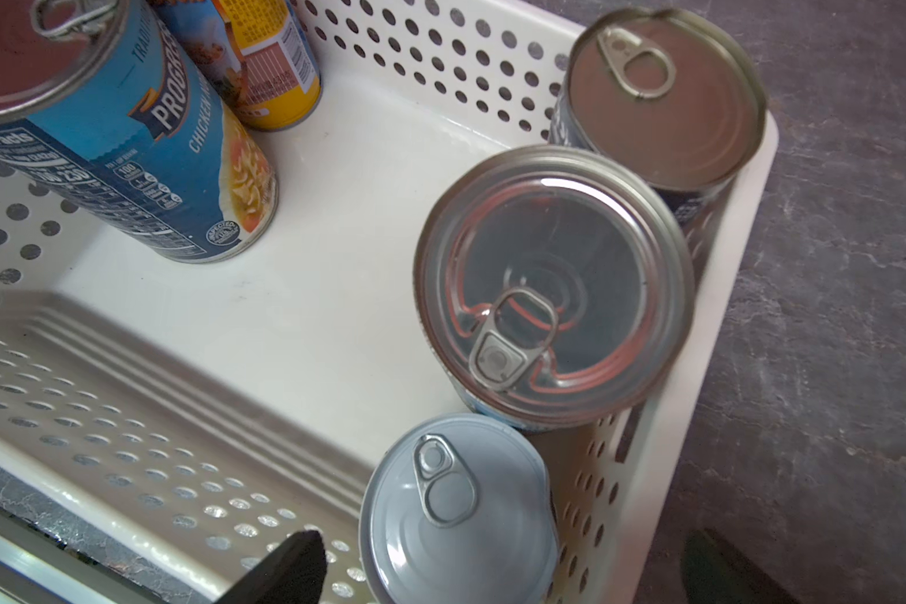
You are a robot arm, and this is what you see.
distance from camera to the brown-topped can seen at (663, 96)? (in centimeters) Answer in JSON. Answer: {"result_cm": 14.2}
Edge to edge, how wide is the silver-topped can seen at (552, 269)? (in centimeters) Answer in JSON. Answer: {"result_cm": 8.4}
How much distance separates the camera from the silver-topped can seen at (552, 269)? (in centimeters) Answer in JSON. Answer: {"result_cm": 12.4}
